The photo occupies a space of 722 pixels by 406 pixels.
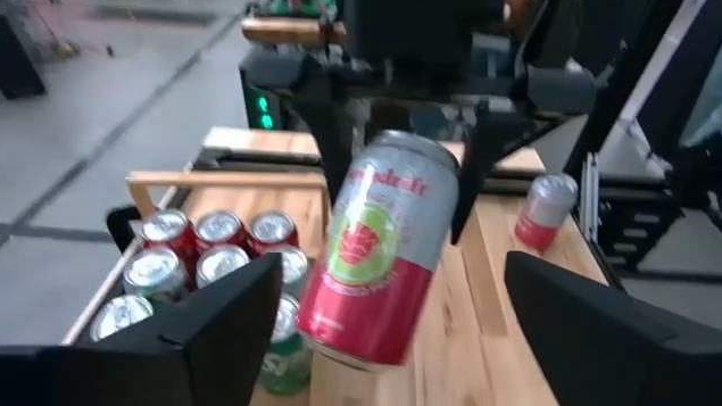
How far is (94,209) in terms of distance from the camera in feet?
6.16

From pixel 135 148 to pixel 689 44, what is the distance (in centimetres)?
362.7

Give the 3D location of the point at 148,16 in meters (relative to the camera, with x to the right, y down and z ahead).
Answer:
(-2.437, -2.136, 4.208)

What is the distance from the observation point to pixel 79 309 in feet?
4.70

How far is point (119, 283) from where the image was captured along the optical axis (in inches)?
20.57

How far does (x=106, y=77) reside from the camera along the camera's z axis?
120.27 inches

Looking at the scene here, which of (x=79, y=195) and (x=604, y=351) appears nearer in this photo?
(x=604, y=351)

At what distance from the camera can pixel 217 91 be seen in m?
2.94

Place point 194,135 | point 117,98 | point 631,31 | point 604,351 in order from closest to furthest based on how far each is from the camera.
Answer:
1. point 604,351
2. point 631,31
3. point 194,135
4. point 117,98

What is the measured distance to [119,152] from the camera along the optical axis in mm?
2278

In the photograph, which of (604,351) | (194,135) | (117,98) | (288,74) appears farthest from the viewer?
(117,98)

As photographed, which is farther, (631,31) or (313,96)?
(631,31)

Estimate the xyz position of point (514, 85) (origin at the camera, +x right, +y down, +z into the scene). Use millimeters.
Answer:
(78, -59, 186)

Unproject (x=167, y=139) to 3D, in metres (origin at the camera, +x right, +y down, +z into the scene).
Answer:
(-1.264, -0.416, 2.406)

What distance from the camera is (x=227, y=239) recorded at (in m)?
0.45

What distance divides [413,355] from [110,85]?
343.5cm

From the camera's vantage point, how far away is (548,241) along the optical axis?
614 millimetres

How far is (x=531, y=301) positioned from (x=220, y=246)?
1.334 feet

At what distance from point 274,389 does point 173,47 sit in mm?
4031

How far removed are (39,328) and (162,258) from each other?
1.42 m

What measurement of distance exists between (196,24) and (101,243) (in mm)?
3316

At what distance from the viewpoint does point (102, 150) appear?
7.526 feet

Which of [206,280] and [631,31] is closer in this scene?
[206,280]
